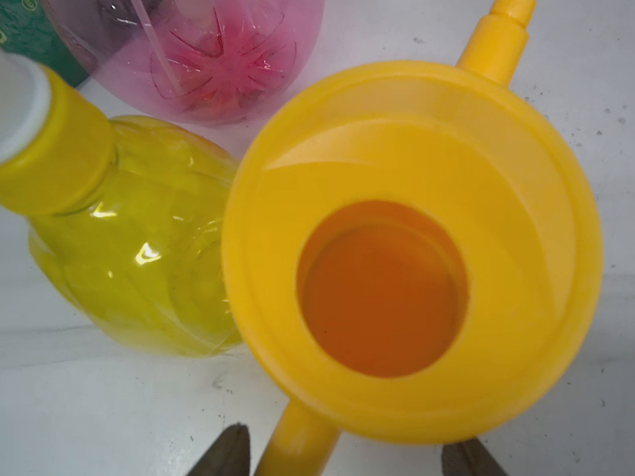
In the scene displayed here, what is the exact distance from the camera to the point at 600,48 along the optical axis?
0.228 meters

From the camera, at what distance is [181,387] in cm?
19.5

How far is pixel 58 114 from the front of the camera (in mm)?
83

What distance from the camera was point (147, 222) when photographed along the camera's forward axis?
4.20 inches

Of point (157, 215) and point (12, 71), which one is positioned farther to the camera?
point (157, 215)

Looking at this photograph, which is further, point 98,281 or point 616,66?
point 616,66

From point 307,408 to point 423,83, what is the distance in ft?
0.261

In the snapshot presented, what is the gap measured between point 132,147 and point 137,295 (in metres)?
0.042

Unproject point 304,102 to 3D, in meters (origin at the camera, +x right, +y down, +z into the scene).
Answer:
(-0.003, -0.032, 0.088)

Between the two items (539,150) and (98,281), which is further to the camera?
(98,281)

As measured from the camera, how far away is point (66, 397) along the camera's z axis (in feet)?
0.664

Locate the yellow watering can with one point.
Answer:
(410, 147)

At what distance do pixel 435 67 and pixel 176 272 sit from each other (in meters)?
0.097

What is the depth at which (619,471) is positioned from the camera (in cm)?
15.1

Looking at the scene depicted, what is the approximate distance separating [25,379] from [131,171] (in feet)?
0.601

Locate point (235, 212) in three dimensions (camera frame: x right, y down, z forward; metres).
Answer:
(-0.019, -0.005, 0.082)

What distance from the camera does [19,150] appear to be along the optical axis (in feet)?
0.259

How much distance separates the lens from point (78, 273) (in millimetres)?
107
